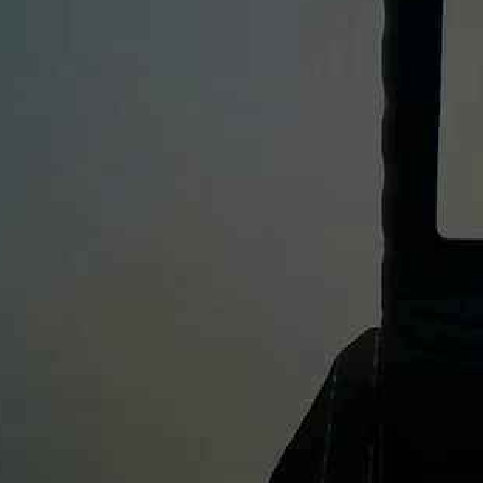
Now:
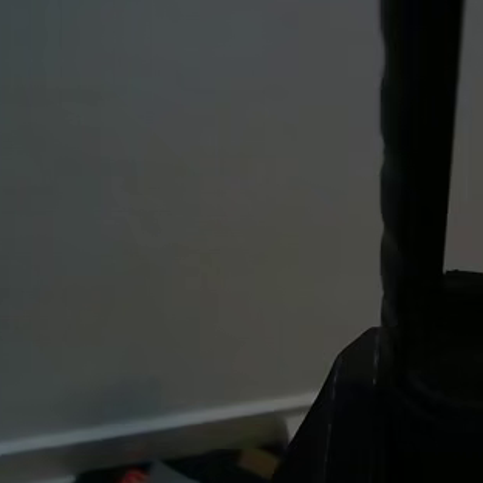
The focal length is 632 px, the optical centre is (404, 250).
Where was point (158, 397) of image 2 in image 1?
out of view
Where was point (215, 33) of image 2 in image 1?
[112, 353]
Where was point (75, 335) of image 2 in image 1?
out of view
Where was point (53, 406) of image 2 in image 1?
out of view
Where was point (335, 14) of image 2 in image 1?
[201, 333]
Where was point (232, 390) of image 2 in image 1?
out of view
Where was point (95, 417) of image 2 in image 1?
out of view
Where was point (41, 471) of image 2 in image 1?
out of view
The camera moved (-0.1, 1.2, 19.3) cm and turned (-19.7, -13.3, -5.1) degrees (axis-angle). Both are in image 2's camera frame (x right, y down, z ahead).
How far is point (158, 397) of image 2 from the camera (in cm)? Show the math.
Match in image 1: out of view, so can't triangulate
Depth ≈ 65.9 cm
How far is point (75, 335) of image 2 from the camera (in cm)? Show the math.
Match in image 1: out of view, so can't triangulate
Depth ≈ 57.1 cm
